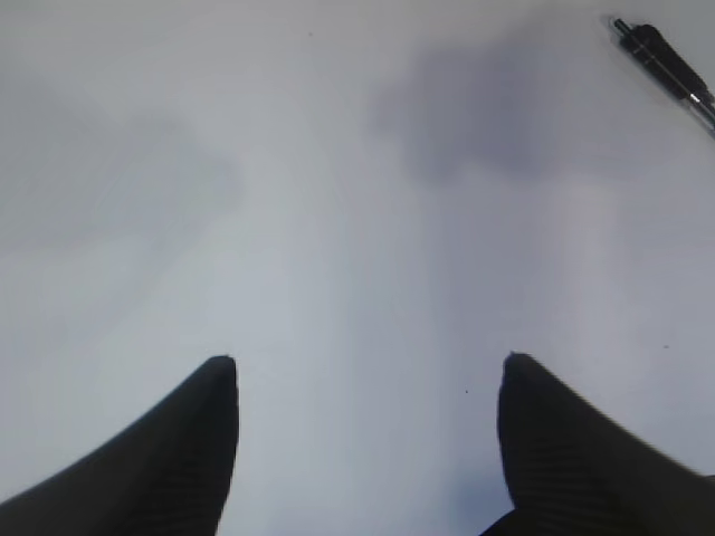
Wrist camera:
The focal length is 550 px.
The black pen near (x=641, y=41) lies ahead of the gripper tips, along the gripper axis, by 19 cm.
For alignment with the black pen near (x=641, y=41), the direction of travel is right.
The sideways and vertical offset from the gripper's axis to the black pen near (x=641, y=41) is 14 cm right and 7 cm up.
